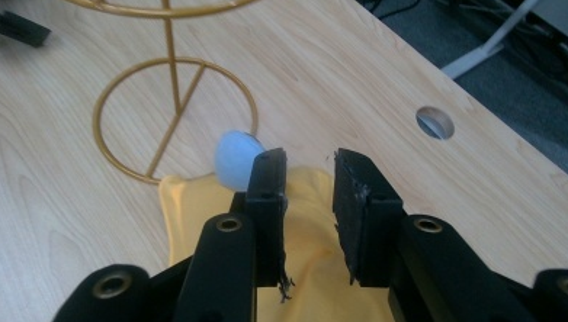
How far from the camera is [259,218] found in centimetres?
7.6

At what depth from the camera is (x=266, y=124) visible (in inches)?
13.38

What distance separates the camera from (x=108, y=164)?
28.4 cm

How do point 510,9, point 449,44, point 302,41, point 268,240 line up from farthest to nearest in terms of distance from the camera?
point 510,9 > point 449,44 > point 302,41 > point 268,240

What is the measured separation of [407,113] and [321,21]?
0.593 feet

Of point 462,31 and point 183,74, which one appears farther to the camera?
point 462,31

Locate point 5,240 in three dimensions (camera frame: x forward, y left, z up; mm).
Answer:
(239, 216, -62)

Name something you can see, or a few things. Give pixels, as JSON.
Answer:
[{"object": "blue button", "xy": [234, 158]}, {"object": "yellow cloth", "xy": [189, 206]}]

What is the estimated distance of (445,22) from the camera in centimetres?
160.4

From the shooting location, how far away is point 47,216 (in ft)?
0.829

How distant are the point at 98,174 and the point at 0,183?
0.075 m

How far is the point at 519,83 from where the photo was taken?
1463mm

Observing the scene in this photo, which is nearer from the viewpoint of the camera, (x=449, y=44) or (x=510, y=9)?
(x=449, y=44)

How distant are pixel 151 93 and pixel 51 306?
210 mm

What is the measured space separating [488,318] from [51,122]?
14.08 inches

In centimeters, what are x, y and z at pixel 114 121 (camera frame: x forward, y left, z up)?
(30.7, 16.7, 3.9)

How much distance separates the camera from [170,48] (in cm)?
24.7

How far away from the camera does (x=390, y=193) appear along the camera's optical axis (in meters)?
0.078
